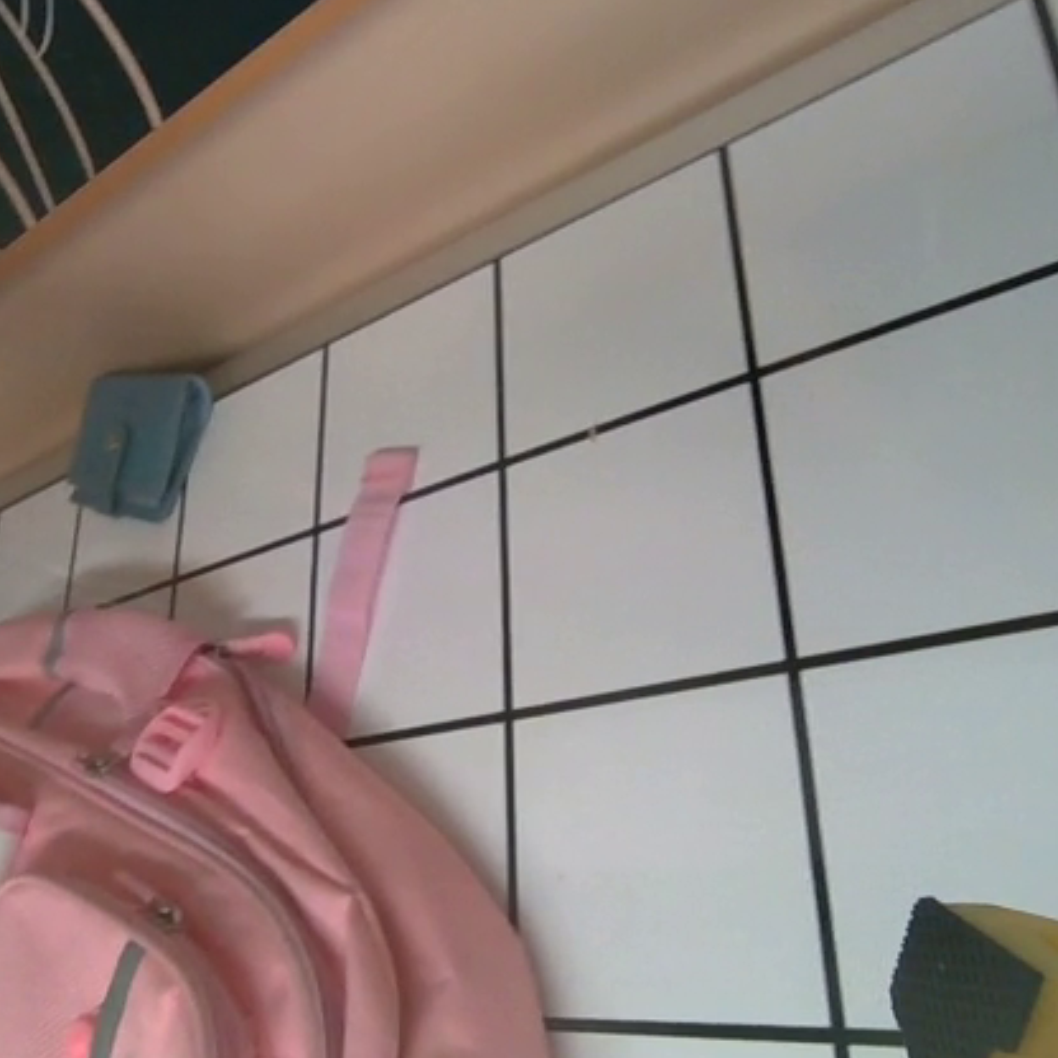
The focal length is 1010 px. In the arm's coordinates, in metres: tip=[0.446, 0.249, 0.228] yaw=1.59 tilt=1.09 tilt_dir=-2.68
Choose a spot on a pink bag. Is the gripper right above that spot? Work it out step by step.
Pink bag: pixel (225, 967)
Spot straight below the gripper: (986, 1037)
Error right in the picture ≈ -0.193 m
Error up in the picture ≈ 0.028 m
Picture right, in the arm's axes = (cos(yaw), sin(yaw)) = (cos(1.59), sin(1.59)) = (-0.019, 1.000)
Picture up, in the arm's axes = (-sin(yaw), cos(yaw)) = (-1.000, -0.019)
Move = error right · picture right + error up · picture up = -0.193 · (-0.019, 1.000) + 0.028 · (-1.000, -0.019) = (-0.024, -0.194) m
Target = tip + move = (0.446, 0.249) + (-0.024, -0.194) = (0.422, 0.055) m
Length of the move = √((-0.024)² + (-0.194)²) = 0.195 m
Lined up (within 0.02 m)? 0.195 ≥ 0.02, so no
